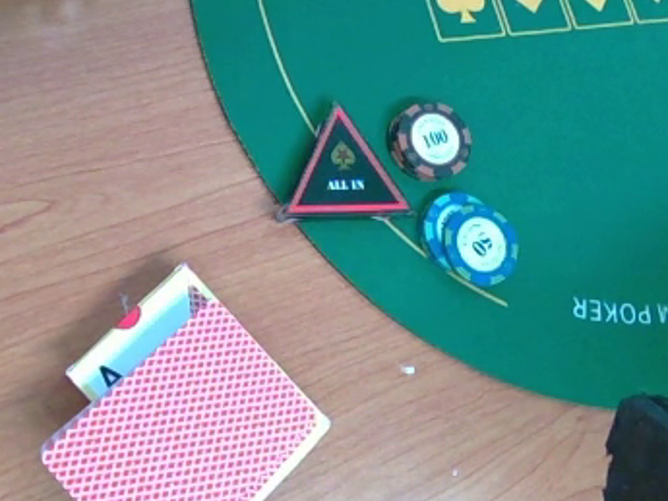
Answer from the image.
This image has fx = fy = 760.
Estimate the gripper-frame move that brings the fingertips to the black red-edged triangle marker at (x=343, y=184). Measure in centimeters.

4.1 cm right; 8.5 cm down; 25.1 cm forward

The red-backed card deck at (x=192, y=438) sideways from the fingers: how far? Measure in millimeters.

25 mm left

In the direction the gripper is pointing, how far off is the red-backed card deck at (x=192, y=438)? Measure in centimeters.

14.9 cm

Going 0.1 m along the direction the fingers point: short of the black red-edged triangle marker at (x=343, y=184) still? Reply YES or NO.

YES

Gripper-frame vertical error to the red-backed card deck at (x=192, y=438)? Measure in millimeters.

144 mm down

